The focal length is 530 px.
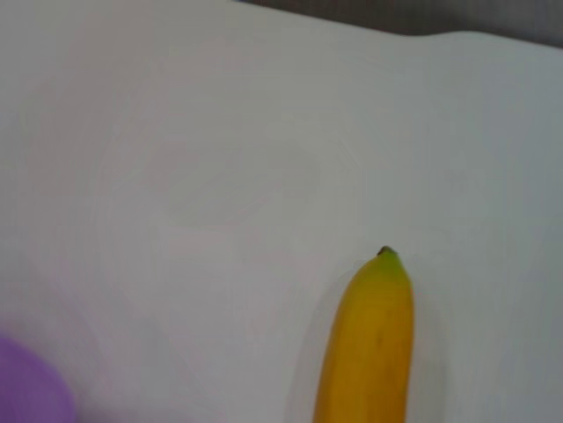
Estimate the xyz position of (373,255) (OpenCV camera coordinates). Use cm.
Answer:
(4.7, 2.3, 29.4)

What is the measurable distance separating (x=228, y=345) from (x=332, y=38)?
10.13 inches

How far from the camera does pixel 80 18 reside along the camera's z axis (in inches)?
16.94

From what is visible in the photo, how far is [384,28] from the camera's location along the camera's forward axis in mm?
437

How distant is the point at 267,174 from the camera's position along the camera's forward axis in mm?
332

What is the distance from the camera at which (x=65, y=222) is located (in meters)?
0.31

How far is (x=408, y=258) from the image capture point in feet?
0.96

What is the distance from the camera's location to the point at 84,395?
9.78 inches

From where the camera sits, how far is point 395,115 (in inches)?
14.24

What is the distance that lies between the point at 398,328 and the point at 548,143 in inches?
7.18

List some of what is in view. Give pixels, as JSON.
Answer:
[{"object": "plate", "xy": [26, 392]}]

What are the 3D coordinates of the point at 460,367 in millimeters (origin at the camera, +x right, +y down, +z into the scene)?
(84, 75, 260)

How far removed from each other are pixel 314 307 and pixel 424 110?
168mm

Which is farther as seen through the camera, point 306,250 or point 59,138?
point 59,138

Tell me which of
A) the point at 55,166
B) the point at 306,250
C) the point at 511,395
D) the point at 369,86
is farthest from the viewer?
the point at 369,86

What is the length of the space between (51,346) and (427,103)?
275 mm

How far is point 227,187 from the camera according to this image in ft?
1.07

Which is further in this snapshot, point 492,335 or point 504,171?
point 504,171
